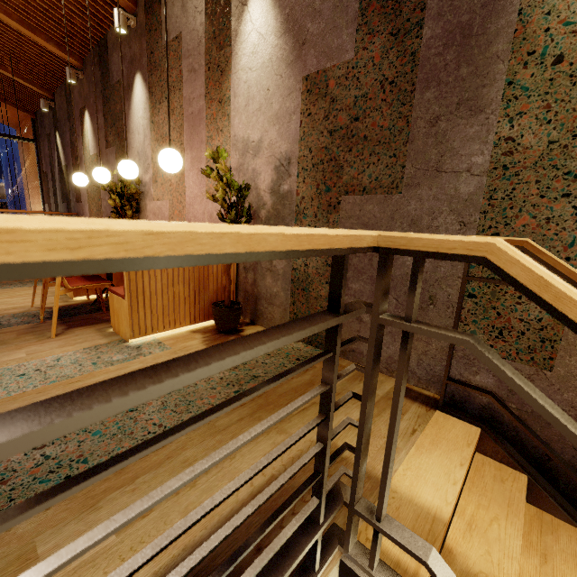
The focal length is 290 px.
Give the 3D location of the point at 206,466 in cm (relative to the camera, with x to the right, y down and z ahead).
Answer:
(-15, 32, 52)

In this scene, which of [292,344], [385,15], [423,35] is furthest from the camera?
[292,344]

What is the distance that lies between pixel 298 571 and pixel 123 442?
3.43 feet

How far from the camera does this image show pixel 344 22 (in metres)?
2.19

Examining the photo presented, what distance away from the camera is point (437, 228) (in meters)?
1.95

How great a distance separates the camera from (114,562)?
3.21 ft

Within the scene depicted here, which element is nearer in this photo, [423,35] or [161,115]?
[423,35]

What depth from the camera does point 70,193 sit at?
7.75 meters

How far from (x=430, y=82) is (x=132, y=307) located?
9.41 feet

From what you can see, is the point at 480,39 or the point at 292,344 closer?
the point at 480,39

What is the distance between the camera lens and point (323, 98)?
2.39 meters

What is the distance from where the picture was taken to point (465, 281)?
174 centimetres

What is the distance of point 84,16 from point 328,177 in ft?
18.3

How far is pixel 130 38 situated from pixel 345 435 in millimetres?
6138

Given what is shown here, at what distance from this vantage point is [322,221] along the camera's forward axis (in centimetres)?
255

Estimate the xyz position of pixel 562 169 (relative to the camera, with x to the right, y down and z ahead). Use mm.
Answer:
(1441, -624, 1520)

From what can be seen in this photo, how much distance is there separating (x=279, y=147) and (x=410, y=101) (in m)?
1.23

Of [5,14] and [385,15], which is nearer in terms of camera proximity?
[385,15]

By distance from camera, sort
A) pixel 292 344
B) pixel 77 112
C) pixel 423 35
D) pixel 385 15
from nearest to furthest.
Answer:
1. pixel 423 35
2. pixel 385 15
3. pixel 292 344
4. pixel 77 112

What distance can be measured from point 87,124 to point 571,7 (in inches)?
304

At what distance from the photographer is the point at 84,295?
396 centimetres

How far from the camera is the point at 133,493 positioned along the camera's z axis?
4.01ft

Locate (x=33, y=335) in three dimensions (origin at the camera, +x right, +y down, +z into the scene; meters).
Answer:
(-2.39, 0.44, 2.71)
